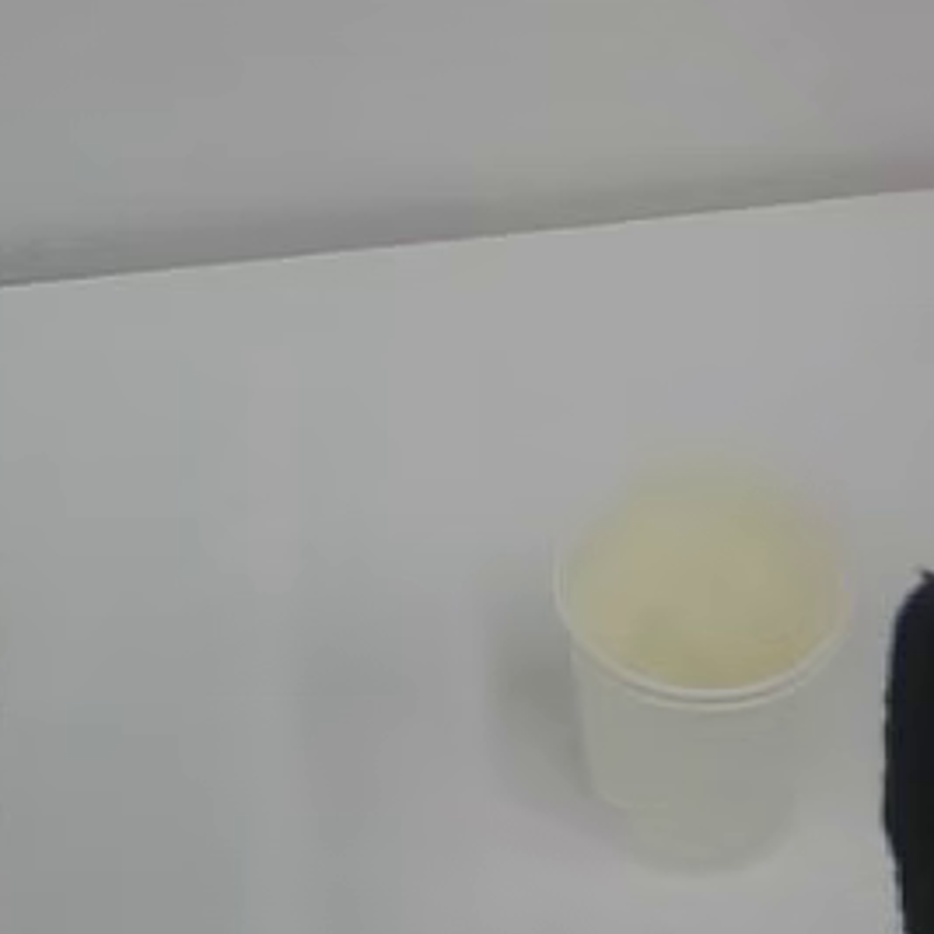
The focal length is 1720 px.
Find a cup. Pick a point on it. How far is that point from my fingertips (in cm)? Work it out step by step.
Where the fingertips would meet: at (442, 762), depth: about 12.0 cm
Cup: at (701, 592), depth: about 44.2 cm
Forward = object depth - fingertip depth = 44.2 - 12.0 = 32.2 cm
Right of the fingertips: about 7.4 cm
Down from the fingertips: about 5.2 cm
Distance = sqrt(forward^2 + right^2 + down^2) = sqrt(32.2^2 + 7.4^2 + 5.2^2) = 33.4 cm
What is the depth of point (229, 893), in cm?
44.6
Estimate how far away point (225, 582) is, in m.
0.53
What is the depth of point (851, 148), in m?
0.67
